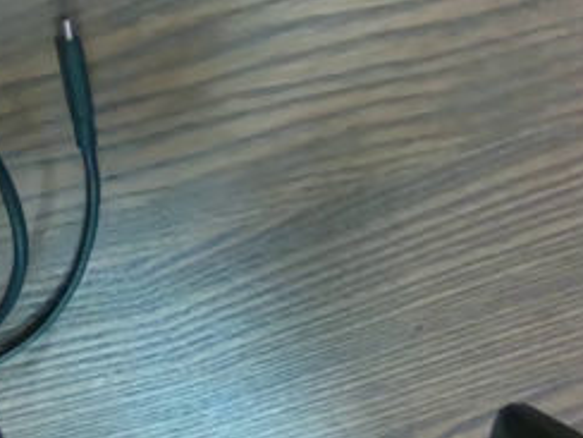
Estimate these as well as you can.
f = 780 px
Q1. Check which of the surface at [543, 108] and the surface at [3, 87] is farther from the camera.
a: the surface at [3, 87]
b: the surface at [543, 108]
A1. b

Q2. camera to the surface at [361, 118] distance pls
a: 134mm
b: 252mm
A2. b

Q3. Is the surface at [560, 365] nearer to the camera than the surface at [290, 25], or the other way round?
a: the surface at [290, 25]
b: the surface at [560, 365]
A3. a

